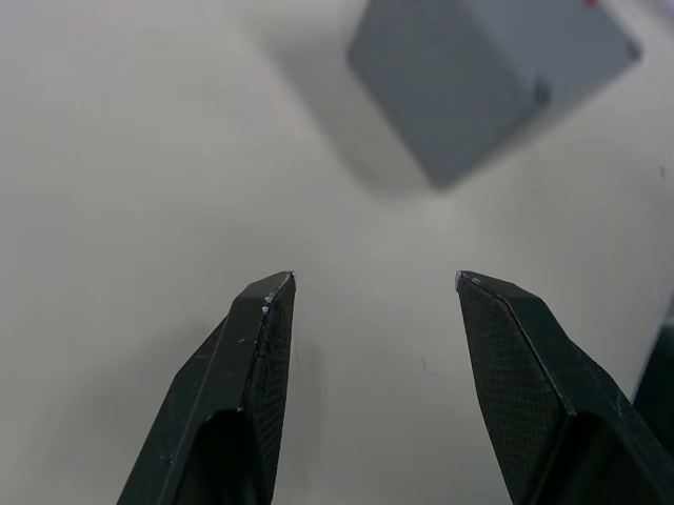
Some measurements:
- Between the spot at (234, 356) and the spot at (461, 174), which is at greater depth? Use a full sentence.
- Of the spot at (234, 356) and the spot at (461, 174), the more remote from the camera is the spot at (461, 174).
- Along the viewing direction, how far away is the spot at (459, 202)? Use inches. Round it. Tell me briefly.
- The depth of the spot at (459, 202) is 7 inches.
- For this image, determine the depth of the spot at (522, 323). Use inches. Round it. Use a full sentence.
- The distance between the lens and the spot at (522, 323) is 3 inches.
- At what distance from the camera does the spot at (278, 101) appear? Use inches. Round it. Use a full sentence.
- Looking through the camera, the spot at (278, 101) is about 7 inches away.
